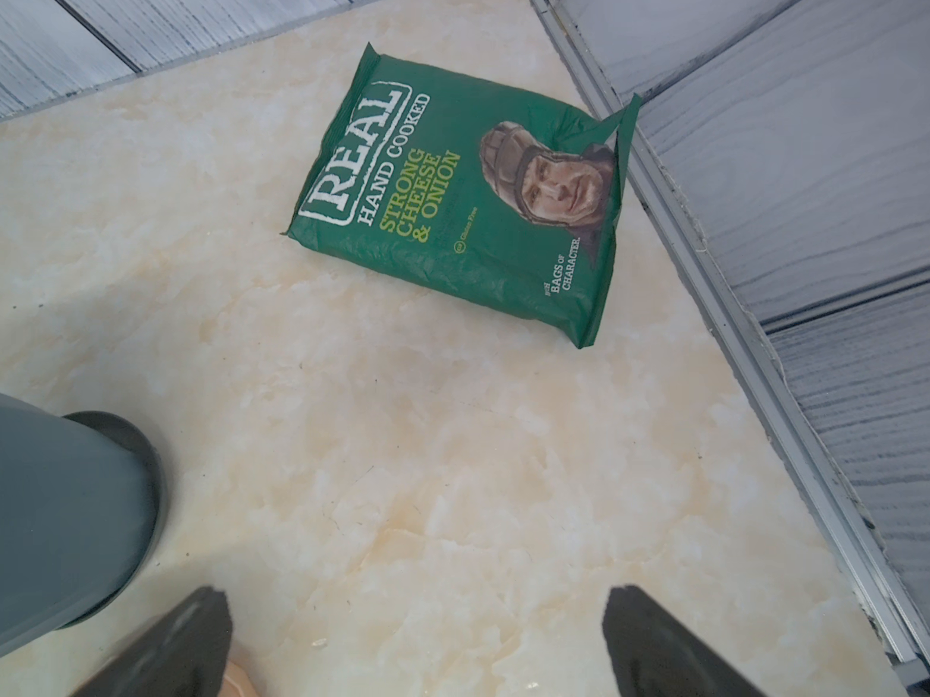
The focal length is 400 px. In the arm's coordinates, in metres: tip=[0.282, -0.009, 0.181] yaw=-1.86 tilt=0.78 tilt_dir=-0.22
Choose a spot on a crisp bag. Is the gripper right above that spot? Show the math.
Crisp bag: pixel (468, 199)
Going straight down, the gripper lands at: (439, 527)
Offset right in the picture ≈ 0.026 m
Offset up in the picture ≈ 0.214 m
Picture right, in the arm's axes = (cos(yaw), sin(yaw)) = (cos(-1.86), sin(-1.86)) = (-0.285, -0.958)
Picture up, in the arm's axes = (-sin(yaw), cos(yaw)) = (0.958, -0.285)
Move = offset right × picture right + offset up × picture up = 0.026 × (-0.285, -0.958) + 0.214 × (0.958, -0.285) = (0.198, -0.086) m
Target = tip + move = (0.282, -0.009) + (0.198, -0.086) = (0.480, -0.095) m
Length of the move = √(0.198² + (-0.086)²) = 0.216 m
Lined up (within 0.02 m)? 0.216 ≥ 0.02, so no
